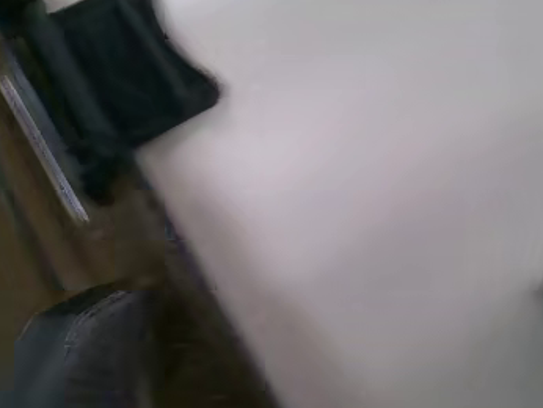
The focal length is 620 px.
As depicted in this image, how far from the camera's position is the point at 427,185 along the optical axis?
0.112 metres

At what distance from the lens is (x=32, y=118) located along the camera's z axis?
112 mm

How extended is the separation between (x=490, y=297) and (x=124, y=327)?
0.201 feet

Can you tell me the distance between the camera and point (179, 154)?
0.370 ft

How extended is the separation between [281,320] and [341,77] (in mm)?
48

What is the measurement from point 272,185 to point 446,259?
0.033 metres

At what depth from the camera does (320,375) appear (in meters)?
0.100

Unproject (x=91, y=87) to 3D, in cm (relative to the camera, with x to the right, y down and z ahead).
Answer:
(-3.2, -2.1, 11.3)

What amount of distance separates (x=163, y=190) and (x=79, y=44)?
0.107ft

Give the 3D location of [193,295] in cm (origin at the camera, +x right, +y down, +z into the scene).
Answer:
(-1.3, 1.6, 10.4)

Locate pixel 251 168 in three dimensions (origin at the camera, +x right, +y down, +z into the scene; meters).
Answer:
(-0.004, -0.006, 0.113)

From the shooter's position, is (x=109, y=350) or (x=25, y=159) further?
(x=25, y=159)

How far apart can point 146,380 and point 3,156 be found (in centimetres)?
4.7

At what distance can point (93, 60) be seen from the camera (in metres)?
0.116

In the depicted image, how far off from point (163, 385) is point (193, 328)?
10mm

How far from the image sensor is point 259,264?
0.349 feet

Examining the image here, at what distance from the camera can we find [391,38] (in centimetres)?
12.2

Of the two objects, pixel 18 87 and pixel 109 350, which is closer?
pixel 109 350

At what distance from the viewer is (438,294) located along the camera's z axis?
105 millimetres

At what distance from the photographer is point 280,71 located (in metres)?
0.120
